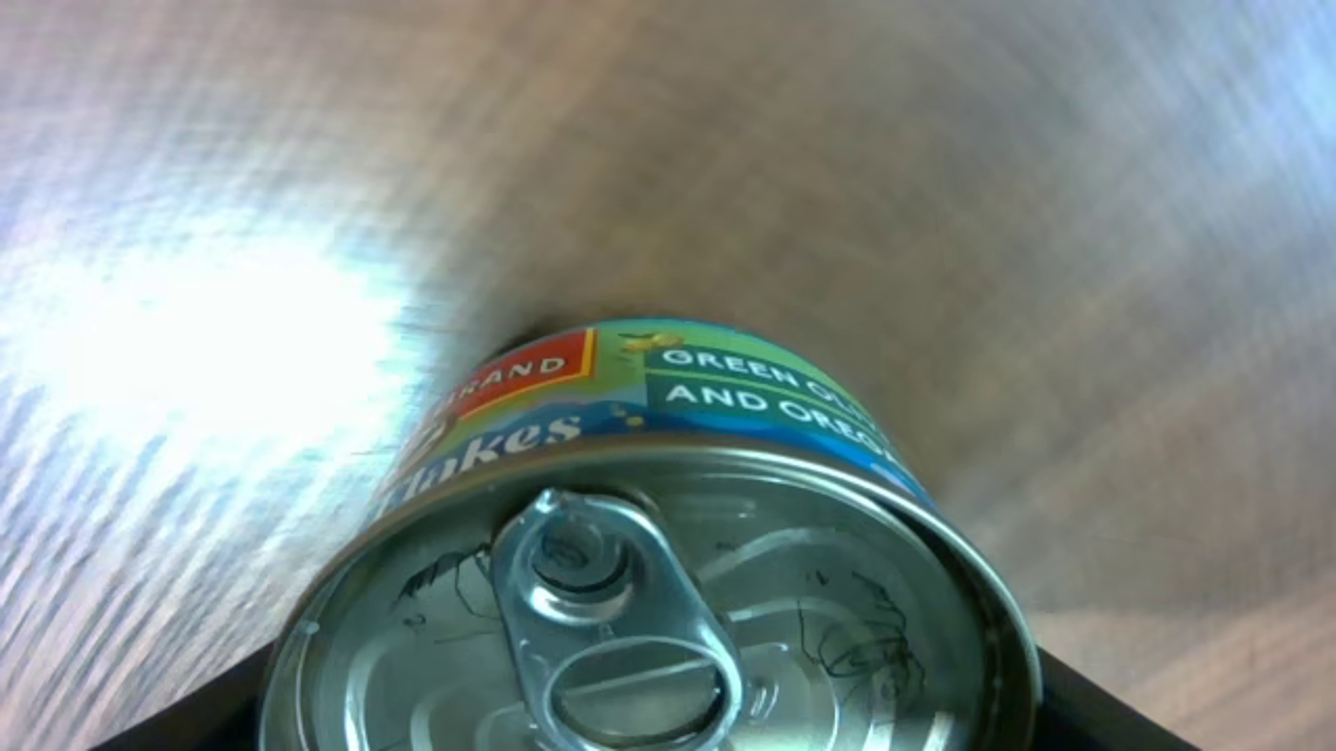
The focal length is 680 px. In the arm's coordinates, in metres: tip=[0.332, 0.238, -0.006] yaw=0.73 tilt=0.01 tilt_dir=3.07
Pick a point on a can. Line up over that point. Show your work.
Can: pixel (664, 570)
Where the gripper would land: (661, 581)
Error right in the picture ≈ 0.000 m
Error up in the picture ≈ 0.025 m
Picture right, in the arm's axes = (cos(yaw), sin(yaw)) = (cos(0.73), sin(0.73)) = (0.745, 0.667)
Picture up, in the arm's axes = (-sin(yaw), cos(yaw)) = (-0.667, 0.745)
Move = error right · picture right + error up · picture up = 0.000 · (0.745, 0.667) + 0.025 · (-0.667, 0.745) = (-0.017, 0.019) m
Target = tip + move = (0.332, 0.238) + (-0.017, 0.019) = (0.315, 0.257) m
Length of the move = √((-0.017)² + 0.019²) = 0.025 m
Lined up already (within 0.02 m)? 0.025 ≥ 0.02, so no
